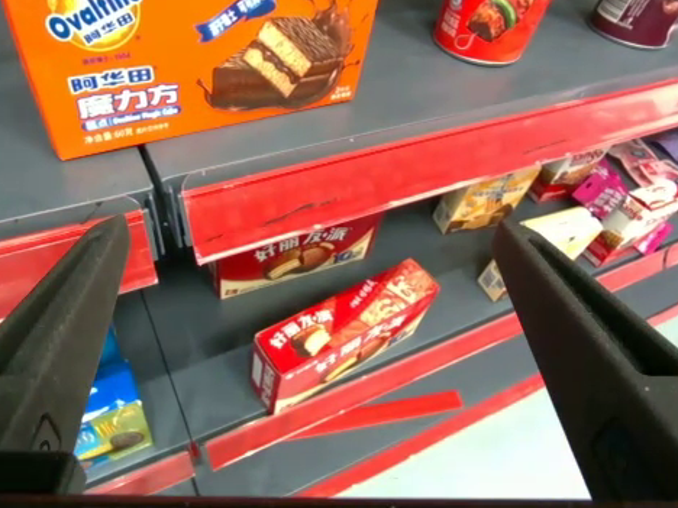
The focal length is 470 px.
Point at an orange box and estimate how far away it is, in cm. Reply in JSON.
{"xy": [158, 64], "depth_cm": 22.5}
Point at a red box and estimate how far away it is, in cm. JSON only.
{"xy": [313, 348], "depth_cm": 52.9}
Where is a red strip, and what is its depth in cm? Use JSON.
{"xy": [171, 471], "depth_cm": 58.2}
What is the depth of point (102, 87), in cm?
22.2
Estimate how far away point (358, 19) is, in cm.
25.1
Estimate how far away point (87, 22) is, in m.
0.199
